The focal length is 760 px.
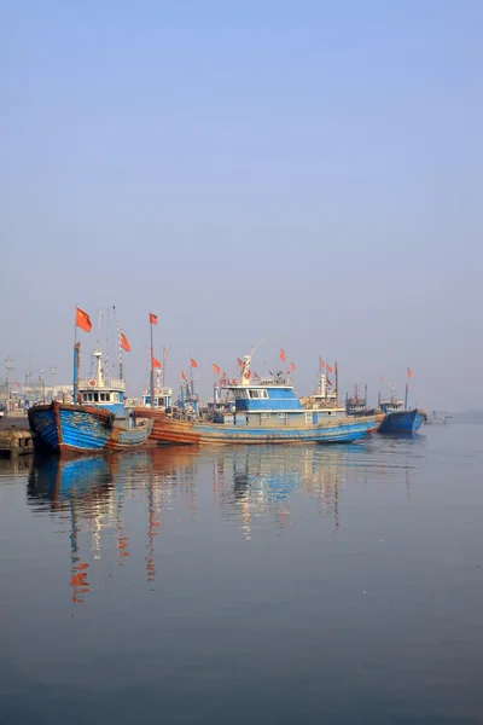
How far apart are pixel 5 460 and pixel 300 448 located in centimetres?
2874

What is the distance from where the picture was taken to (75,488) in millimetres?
37969

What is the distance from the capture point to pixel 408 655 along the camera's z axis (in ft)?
48.4

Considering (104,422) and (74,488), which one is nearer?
(74,488)

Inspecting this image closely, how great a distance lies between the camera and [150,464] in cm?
5272

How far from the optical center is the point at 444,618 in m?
17.1

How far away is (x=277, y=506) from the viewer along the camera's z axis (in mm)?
33438

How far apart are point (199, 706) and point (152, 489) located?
86.4 ft

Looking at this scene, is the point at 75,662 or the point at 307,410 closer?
the point at 75,662

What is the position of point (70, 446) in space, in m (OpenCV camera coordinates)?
(-12.54, 6.16, 55.78)

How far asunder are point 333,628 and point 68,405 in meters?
41.0

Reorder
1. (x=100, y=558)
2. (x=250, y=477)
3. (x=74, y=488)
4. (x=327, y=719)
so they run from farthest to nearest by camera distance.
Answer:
(x=250, y=477) > (x=74, y=488) > (x=100, y=558) > (x=327, y=719)

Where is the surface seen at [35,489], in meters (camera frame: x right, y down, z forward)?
(-10.23, 6.33, 37.75)

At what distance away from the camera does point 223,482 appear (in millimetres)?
43062

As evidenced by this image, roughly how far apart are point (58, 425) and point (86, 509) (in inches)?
962

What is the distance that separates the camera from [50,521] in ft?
94.3

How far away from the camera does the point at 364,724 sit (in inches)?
465

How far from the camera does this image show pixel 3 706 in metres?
12.3

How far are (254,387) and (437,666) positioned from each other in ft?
200

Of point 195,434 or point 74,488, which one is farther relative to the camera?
point 195,434

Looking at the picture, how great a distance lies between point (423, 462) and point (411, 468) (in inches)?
268

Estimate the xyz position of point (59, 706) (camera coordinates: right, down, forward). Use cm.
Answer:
(-296, 559, 1237)

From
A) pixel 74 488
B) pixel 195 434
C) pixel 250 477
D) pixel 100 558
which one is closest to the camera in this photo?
pixel 100 558
